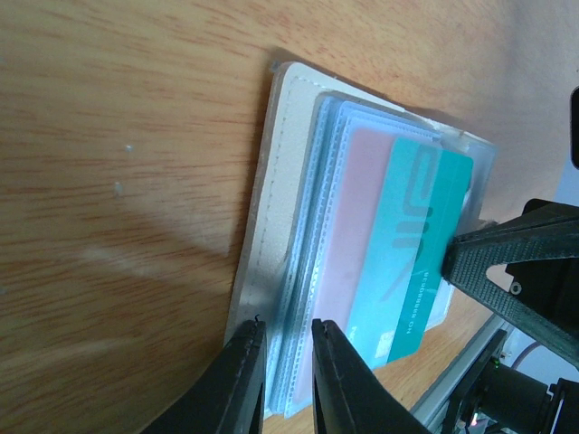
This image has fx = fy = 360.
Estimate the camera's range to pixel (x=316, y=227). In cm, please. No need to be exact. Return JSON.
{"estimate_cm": 9}
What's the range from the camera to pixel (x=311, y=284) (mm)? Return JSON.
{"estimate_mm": 94}
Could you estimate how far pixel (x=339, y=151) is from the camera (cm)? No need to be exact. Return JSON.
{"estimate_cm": 9}
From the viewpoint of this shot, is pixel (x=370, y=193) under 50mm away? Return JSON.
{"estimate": false}
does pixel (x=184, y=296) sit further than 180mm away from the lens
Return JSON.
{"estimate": false}
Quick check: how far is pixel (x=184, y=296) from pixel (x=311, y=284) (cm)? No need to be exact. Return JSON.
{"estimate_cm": 3}
